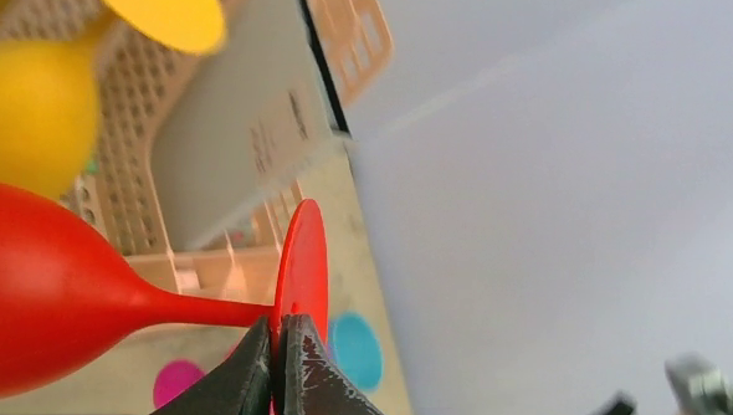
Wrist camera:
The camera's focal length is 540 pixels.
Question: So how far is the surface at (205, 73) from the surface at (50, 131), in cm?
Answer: Around 24.5 centimeters.

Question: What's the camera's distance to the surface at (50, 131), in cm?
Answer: Around 22.9 centimeters.

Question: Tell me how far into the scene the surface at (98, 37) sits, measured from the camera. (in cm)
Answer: Around 21.8 centimeters.

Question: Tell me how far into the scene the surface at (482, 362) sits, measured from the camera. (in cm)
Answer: Around 90.4 centimeters.

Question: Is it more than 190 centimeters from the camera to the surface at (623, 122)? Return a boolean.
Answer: False

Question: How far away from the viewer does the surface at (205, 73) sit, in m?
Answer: Around 0.460 meters.

